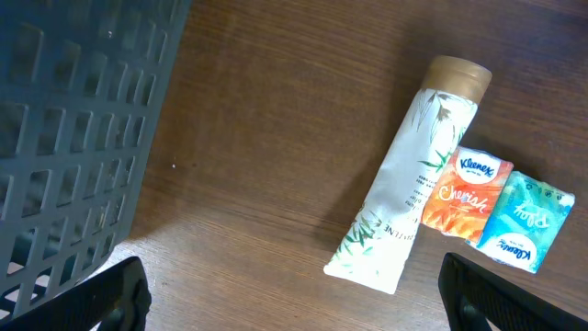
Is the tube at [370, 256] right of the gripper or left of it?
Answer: right
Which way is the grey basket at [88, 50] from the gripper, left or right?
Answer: left
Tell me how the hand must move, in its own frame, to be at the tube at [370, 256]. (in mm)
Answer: right 67, down 115 and forward 130
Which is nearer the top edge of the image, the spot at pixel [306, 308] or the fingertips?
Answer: The fingertips.
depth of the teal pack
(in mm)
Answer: 245
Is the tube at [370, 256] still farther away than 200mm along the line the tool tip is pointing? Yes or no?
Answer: No.
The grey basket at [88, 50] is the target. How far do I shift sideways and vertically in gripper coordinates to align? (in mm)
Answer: left 120 and up 57
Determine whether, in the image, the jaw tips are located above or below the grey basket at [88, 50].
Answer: Below.
